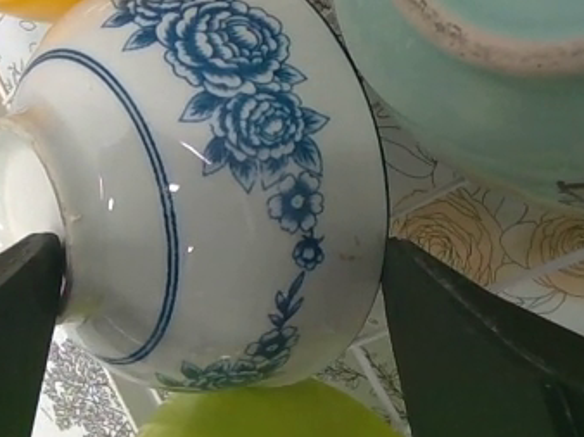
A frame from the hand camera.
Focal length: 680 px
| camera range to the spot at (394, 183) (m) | 0.223 |
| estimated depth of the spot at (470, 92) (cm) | 10.6 |
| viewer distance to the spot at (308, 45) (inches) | 5.7 |
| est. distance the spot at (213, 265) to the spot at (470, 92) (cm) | 5.9 |
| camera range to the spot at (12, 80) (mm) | 310 |
